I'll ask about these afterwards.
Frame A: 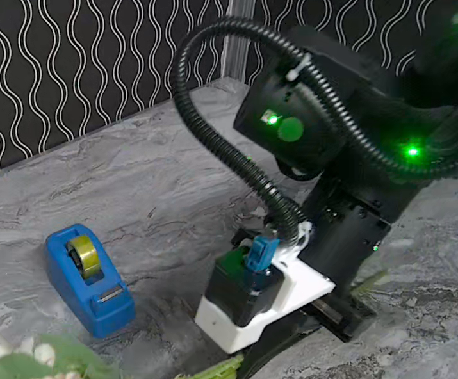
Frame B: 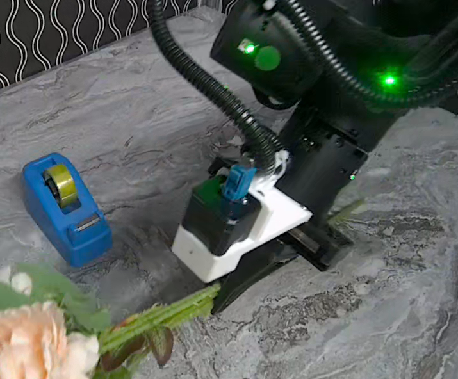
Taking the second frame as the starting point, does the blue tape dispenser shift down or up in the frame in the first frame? Down
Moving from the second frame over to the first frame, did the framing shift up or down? Up
